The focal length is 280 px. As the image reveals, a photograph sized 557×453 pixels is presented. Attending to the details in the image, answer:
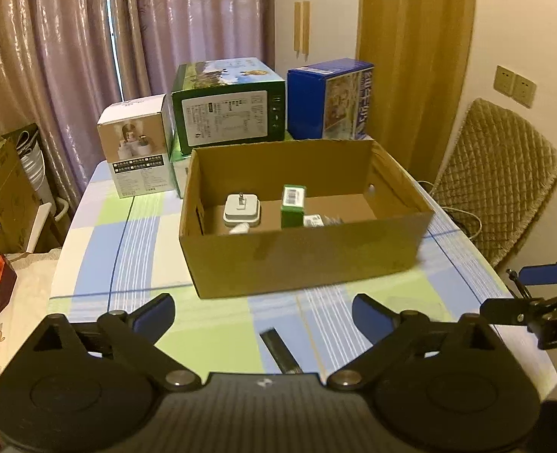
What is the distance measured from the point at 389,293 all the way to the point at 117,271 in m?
0.448

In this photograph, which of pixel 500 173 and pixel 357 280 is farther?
pixel 500 173

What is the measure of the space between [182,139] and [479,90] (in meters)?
1.021

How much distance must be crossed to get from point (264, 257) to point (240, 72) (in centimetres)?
38.5

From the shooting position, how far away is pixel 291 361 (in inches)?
12.80

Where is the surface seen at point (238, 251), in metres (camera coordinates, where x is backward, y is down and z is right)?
(-0.334, 0.029, -0.048)

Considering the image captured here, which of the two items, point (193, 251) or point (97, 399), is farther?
point (193, 251)

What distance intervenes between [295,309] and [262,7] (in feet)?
4.740

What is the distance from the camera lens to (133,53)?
1083 mm

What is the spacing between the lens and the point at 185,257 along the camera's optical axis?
1.085 feet

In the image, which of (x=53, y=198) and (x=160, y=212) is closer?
(x=160, y=212)

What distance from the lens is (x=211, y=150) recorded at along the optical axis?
46.6 cm

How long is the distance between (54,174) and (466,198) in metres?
2.059

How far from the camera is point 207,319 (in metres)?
0.374

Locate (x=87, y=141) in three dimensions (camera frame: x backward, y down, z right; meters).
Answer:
(-1.306, -0.494, -1.089)

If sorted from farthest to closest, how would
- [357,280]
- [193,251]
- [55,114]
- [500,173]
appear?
[55,114] → [500,173] → [357,280] → [193,251]

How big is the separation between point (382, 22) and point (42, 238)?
5.163ft

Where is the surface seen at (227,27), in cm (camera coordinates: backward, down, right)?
(-119.6, -103.3, -25.3)

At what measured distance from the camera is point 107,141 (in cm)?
46.7

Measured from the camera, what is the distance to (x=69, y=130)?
3.939ft

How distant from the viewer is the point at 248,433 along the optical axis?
43 millimetres

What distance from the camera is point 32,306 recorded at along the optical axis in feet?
1.982

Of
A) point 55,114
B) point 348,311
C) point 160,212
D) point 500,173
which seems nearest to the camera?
point 348,311
